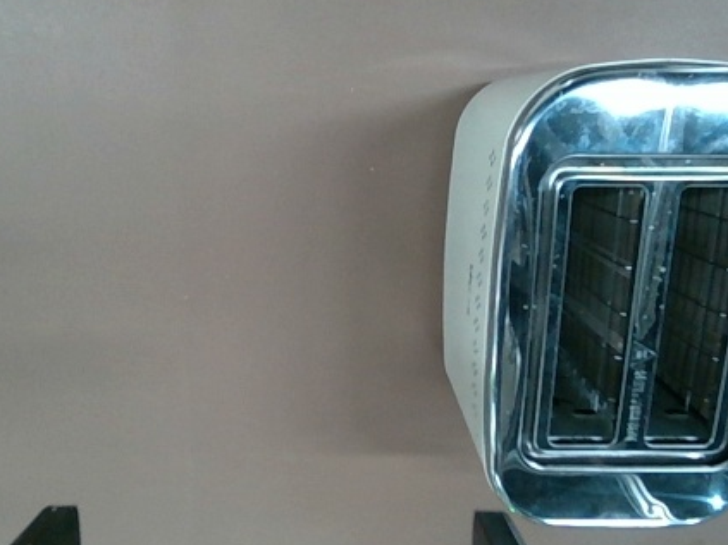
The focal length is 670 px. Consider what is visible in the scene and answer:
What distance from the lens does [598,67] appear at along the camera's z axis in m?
0.32

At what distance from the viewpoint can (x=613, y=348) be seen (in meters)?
0.36

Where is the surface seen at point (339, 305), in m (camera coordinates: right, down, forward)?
(-0.019, 0.026, 0.522)

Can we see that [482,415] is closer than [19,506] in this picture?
Yes

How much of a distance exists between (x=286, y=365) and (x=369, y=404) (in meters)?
0.07

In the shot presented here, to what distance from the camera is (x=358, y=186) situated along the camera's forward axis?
1.641 ft

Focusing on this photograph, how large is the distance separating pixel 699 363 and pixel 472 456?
232 millimetres

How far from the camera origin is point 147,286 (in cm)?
51.2

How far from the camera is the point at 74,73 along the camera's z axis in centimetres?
47.1

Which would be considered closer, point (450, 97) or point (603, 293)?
point (603, 293)

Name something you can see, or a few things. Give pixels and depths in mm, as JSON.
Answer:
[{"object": "toaster", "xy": [632, 289], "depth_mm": 341}]

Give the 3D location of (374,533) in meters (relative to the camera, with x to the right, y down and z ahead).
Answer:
(0.009, 0.227, 0.574)

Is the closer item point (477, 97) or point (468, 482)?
point (477, 97)

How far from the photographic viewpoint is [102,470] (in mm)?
549

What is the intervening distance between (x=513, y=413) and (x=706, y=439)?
4.12 inches

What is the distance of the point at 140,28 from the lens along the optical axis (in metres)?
0.47

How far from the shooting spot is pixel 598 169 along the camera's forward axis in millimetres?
322

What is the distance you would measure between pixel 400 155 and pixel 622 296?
0.21 m
